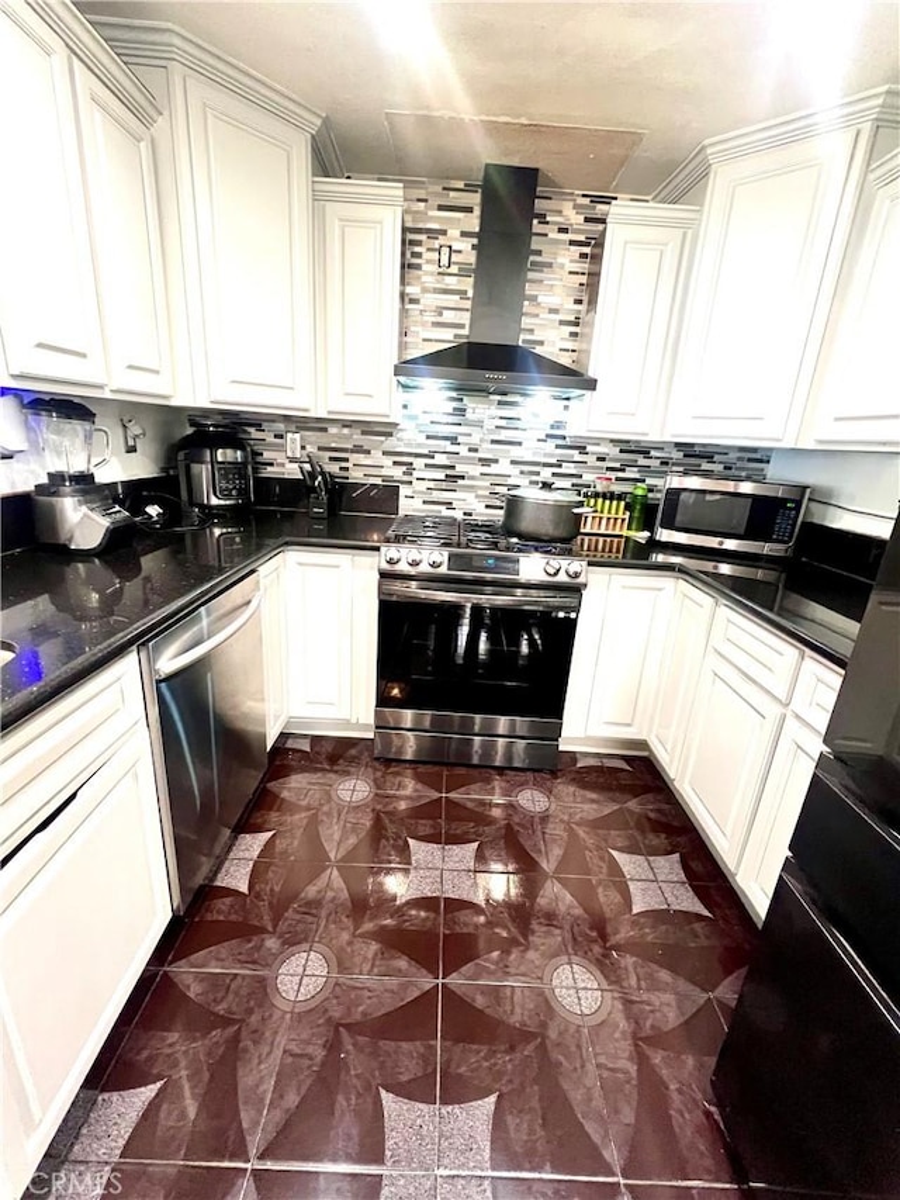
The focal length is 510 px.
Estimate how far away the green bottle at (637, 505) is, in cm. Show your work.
Edge pixels: (640, 483), (635, 533)
True size ≈ 24.2 cm
Apparent size = √((640 - 635)² + (533 - 483)²) = 50 px
Distance = focal length · true size / apparent size = 510 · 24.2 / 50 = 246.8 cm
